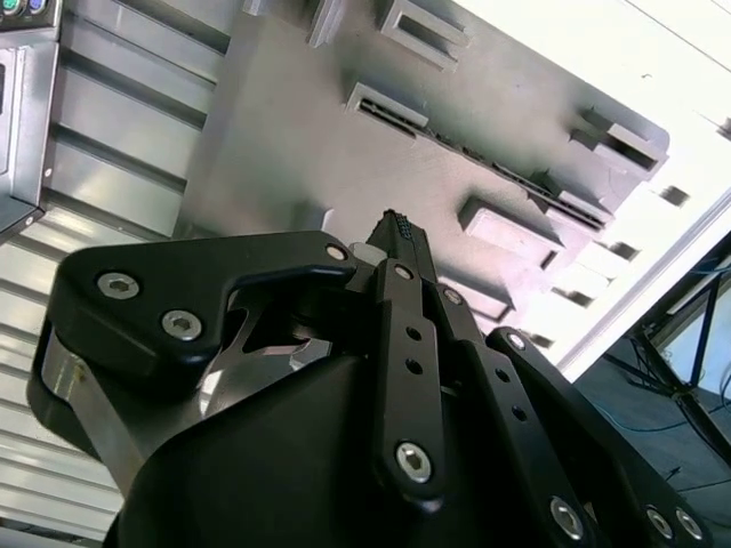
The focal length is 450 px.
How much extra depth does pixel column 423, row 166 have over pixel column 512, row 461?

6 in

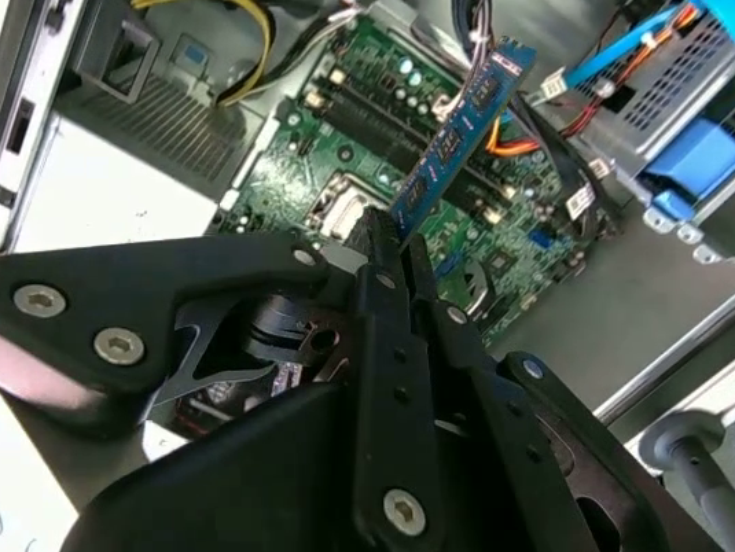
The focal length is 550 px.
How much extra depth does the motherboard near column 324, row 165 have over the ram near column 460, row 129?

9 in

